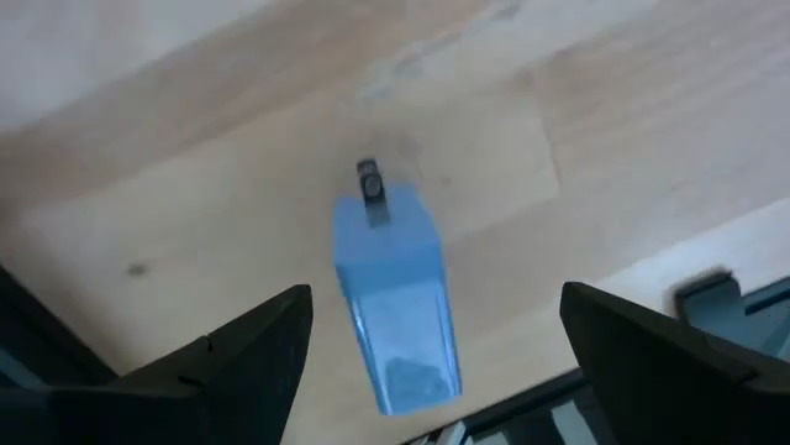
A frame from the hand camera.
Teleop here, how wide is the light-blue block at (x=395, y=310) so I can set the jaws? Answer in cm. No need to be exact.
3 centimetres

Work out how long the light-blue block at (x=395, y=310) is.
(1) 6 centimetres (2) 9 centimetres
(2) 9 centimetres

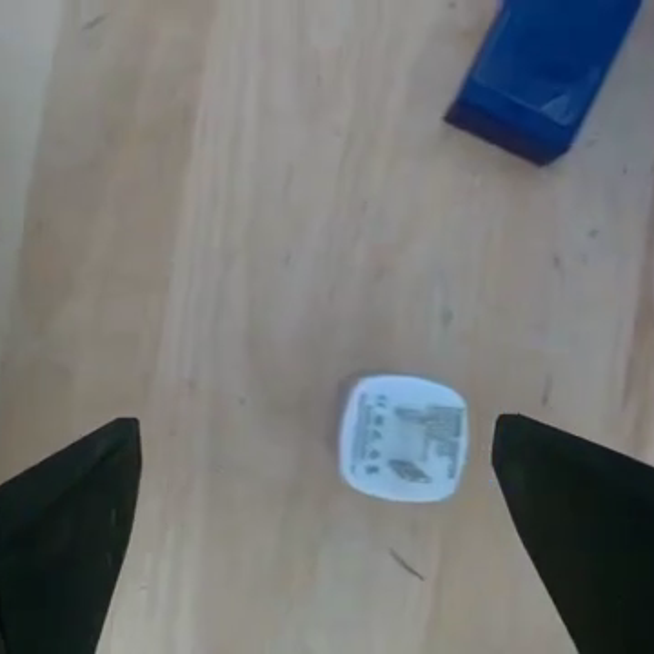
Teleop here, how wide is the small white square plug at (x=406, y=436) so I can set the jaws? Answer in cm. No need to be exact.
3 centimetres

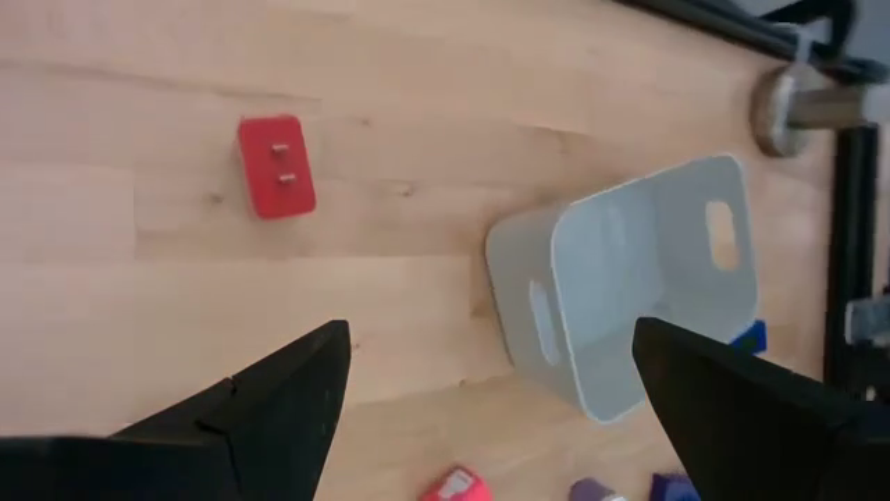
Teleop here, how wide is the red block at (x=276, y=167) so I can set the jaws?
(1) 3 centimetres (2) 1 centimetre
(1) 3 centimetres

